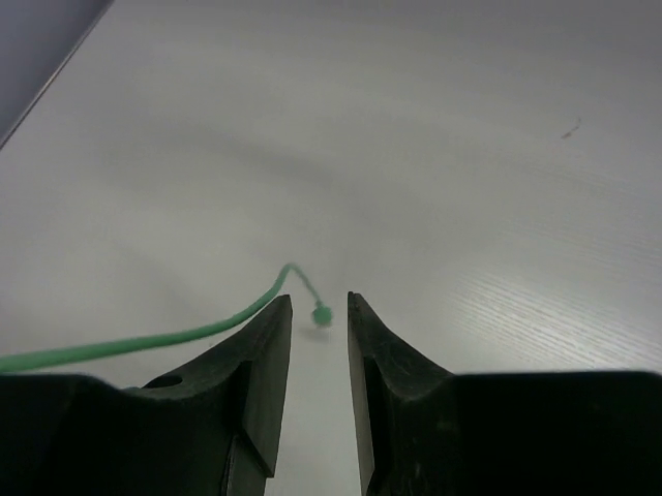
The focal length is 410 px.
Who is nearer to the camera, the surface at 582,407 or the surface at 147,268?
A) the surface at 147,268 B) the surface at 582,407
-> B
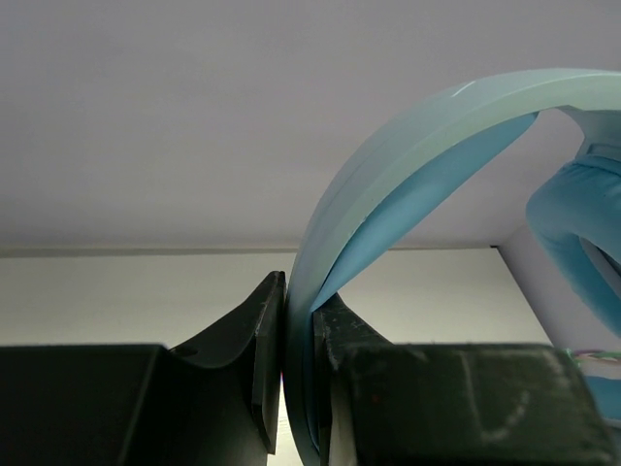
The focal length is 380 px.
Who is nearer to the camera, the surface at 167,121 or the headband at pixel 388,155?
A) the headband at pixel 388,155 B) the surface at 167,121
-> A
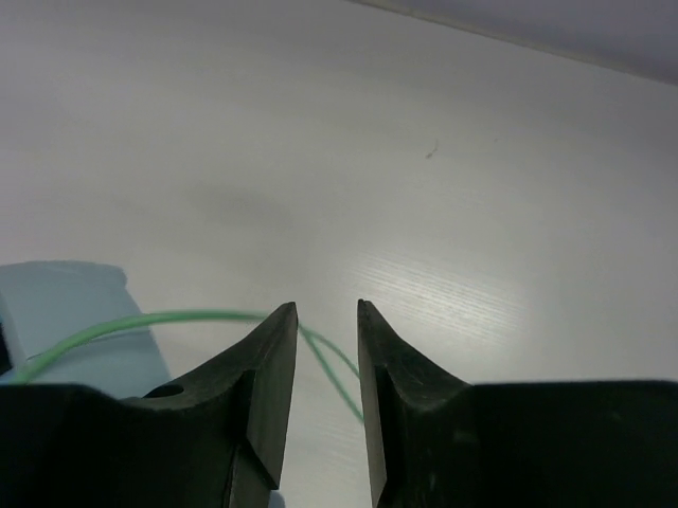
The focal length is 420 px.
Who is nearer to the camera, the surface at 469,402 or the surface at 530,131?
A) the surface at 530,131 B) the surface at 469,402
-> B
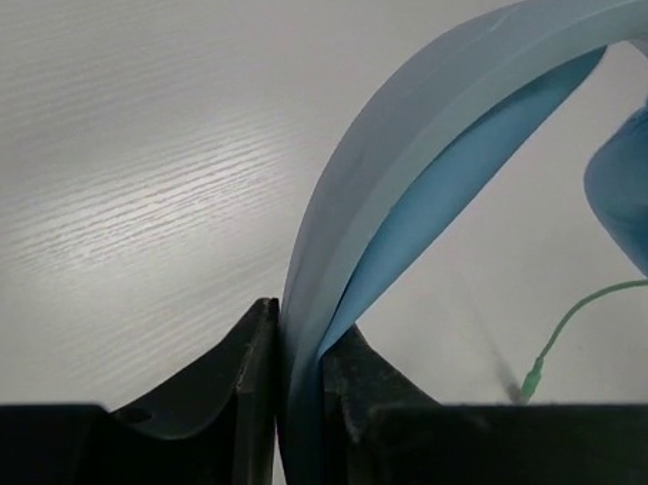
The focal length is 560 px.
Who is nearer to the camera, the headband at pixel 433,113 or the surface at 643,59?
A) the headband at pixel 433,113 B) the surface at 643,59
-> A
